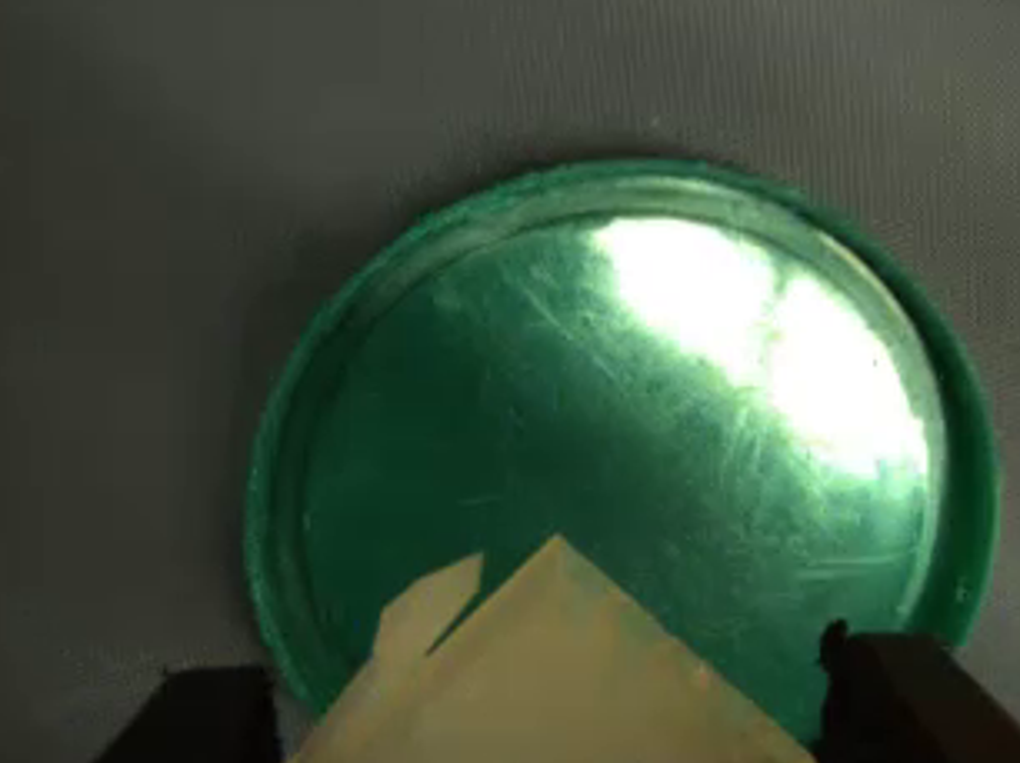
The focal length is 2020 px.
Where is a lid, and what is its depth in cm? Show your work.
Pixel: (655, 361)
Edges: (265, 422), (994, 463)
Span in pixels = √((994 - 265)² + (463 - 422)²) = 730 px
Real span ≈ 7.5 cm
Depth = focal length · real span / span in pixels = 2020 · 7.5 / 730 = 20.8 cm
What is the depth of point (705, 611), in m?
0.215
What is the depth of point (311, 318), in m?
0.203
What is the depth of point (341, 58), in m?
0.201
